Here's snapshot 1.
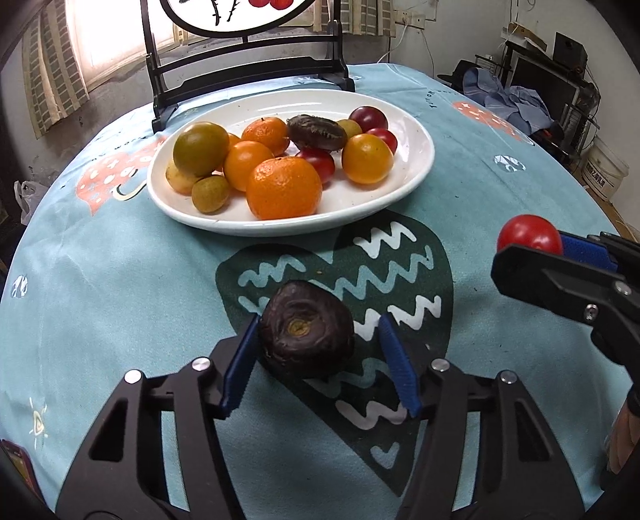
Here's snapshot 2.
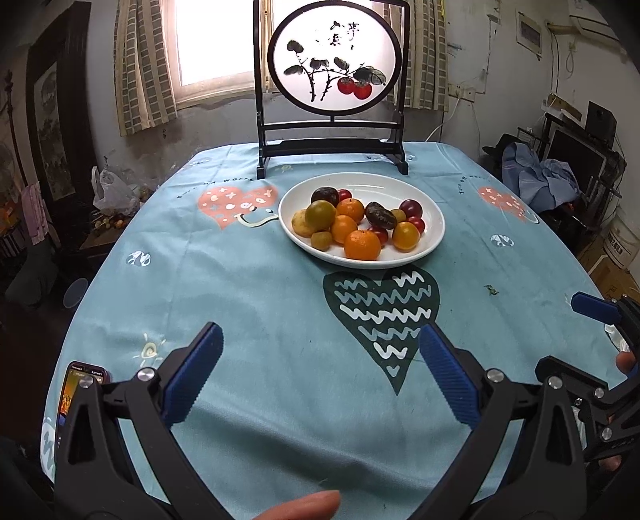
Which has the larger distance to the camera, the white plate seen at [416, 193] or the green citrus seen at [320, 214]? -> the white plate
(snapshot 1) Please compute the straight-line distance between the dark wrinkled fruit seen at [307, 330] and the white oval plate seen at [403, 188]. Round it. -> ~9 cm
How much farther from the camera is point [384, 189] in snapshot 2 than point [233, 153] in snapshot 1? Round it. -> 30 cm
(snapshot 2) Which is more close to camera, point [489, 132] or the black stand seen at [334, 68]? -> the black stand seen at [334, 68]
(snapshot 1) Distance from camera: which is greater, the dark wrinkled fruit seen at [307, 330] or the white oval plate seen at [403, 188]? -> the white oval plate
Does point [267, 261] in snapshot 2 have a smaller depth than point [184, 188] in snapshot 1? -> no
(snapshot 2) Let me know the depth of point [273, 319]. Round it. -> ~26 cm
